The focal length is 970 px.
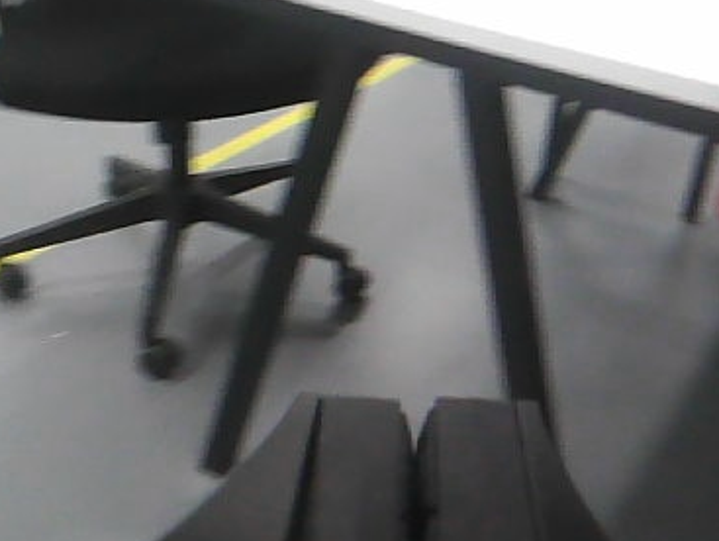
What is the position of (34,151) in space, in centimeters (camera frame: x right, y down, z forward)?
(-76.7, -28.1, 232.3)

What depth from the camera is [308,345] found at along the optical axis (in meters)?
1.66

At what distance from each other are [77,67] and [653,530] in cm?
106.1

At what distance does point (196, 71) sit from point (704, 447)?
0.96 meters

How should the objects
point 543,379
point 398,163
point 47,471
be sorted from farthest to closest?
point 398,163 > point 47,471 > point 543,379

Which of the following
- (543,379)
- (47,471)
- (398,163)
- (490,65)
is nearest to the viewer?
(490,65)

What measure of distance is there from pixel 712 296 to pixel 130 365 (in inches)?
42.54

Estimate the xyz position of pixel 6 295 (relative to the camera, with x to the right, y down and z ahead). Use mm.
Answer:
(-636, 44, 1783)

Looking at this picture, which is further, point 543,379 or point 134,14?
point 134,14

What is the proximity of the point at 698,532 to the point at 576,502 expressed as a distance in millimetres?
1341

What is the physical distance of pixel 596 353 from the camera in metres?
1.66

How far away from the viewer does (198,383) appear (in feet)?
5.15

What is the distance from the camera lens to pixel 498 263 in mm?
963

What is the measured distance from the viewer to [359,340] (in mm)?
1673

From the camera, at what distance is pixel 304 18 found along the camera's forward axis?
91.1cm

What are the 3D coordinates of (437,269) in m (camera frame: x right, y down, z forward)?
(0.154, -0.002, 1.884)

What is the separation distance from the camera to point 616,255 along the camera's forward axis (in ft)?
6.43

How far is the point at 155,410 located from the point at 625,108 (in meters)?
0.99

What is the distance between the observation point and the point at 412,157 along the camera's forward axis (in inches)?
92.00

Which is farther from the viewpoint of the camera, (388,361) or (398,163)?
(398,163)

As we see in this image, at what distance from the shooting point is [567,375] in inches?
63.34

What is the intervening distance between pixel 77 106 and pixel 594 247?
1.07 metres

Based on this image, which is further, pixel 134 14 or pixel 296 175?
pixel 134 14
